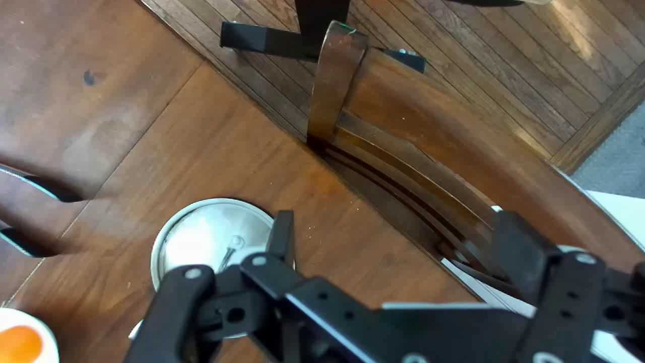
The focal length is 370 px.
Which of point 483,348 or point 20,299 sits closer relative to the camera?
point 483,348

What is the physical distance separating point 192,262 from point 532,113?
137.5cm

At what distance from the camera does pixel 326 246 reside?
0.505 meters

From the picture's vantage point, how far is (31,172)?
497 mm

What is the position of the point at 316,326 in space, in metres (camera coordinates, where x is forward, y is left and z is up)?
(0.084, 0.002, -0.033)

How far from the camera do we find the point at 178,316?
0.091 m

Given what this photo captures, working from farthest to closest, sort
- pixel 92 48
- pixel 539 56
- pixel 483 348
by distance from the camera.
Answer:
1. pixel 539 56
2. pixel 92 48
3. pixel 483 348

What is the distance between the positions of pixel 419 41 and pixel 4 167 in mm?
1280

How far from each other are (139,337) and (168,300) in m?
0.013

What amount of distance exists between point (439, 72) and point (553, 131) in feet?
1.623

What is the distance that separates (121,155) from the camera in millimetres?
494

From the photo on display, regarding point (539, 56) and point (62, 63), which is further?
point (539, 56)

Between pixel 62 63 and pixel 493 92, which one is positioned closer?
pixel 62 63

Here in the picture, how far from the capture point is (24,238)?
0.501 meters

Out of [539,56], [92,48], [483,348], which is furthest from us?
[539,56]

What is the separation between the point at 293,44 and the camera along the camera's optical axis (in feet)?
4.205

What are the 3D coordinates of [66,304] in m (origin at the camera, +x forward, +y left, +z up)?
(0.514, 0.358, -0.168)

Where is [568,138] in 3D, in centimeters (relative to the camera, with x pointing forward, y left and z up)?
(141.6, -93.4, 17.0)

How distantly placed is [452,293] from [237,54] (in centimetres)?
116.9

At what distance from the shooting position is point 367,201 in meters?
0.501

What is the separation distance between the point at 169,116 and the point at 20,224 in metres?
0.253

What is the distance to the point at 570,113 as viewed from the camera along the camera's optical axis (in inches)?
55.32

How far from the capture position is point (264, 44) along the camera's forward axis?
128.4 centimetres
